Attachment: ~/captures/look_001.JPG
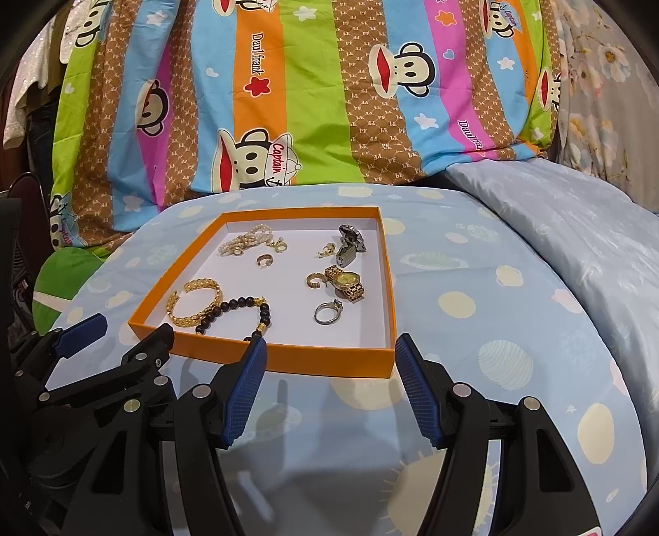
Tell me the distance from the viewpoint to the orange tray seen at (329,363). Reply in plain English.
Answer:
Estimated at 14.7 cm.
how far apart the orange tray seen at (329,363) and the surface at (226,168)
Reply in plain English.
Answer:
Around 54.7 cm, point to point.
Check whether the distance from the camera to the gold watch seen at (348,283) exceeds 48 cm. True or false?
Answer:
false
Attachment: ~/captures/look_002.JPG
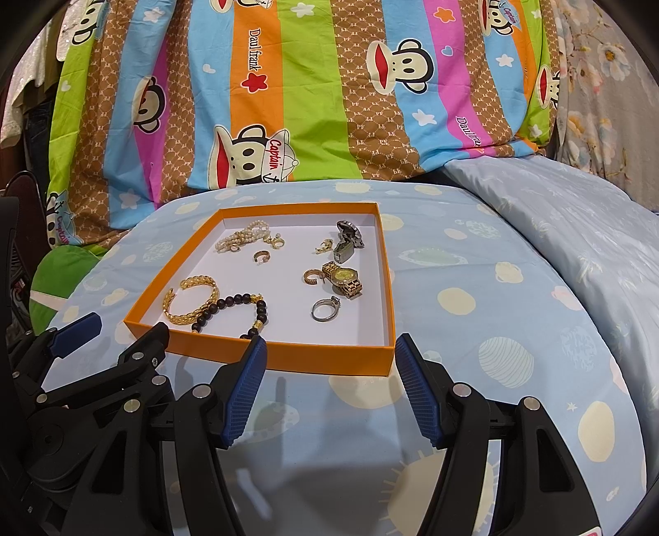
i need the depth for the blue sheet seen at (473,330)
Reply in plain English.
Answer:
The depth is 17.3 cm.
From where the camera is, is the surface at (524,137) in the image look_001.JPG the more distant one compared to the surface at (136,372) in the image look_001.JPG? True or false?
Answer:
true
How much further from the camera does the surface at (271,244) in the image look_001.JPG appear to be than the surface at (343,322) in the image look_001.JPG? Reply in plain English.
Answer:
9.6 cm behind.
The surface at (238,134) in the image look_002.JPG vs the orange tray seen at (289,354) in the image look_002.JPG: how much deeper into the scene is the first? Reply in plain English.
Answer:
Approximately 34.9 cm.
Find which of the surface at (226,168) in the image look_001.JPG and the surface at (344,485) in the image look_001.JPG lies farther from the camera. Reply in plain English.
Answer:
Probably the surface at (226,168) in the image look_001.JPG.
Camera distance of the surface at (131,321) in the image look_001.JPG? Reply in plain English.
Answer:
Depth: 16.0 cm.
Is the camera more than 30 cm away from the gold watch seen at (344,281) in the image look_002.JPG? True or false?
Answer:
false
